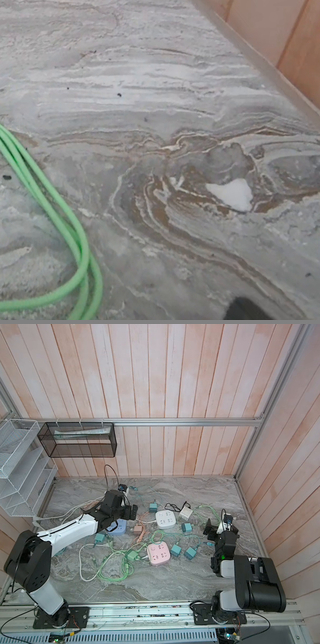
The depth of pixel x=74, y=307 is 18.7 cm.
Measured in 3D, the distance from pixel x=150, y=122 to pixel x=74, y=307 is 12.2 cm.
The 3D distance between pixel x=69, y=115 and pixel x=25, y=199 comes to 6.4 cm.
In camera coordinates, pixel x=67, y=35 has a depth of 32.0 cm.
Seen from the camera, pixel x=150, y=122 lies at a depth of 27.7 cm.
